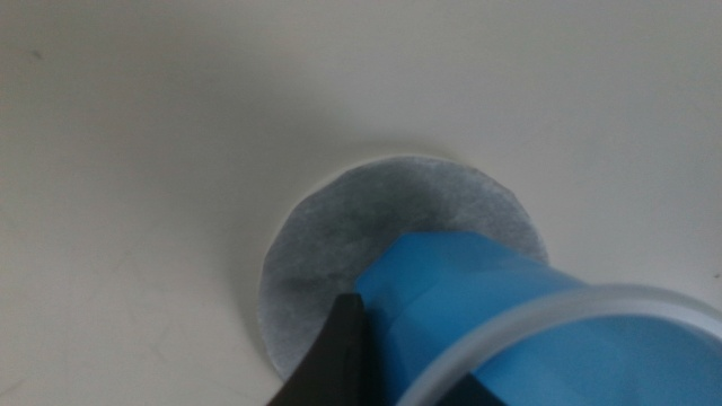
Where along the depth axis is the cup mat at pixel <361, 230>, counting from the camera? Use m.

0.141 m

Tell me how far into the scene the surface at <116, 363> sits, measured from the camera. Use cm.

15.1 cm

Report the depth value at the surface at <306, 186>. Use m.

0.145 m

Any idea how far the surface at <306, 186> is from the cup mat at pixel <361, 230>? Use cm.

2.0 cm

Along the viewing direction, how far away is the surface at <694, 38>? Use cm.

15.8 cm

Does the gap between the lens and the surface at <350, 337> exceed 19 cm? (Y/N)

N

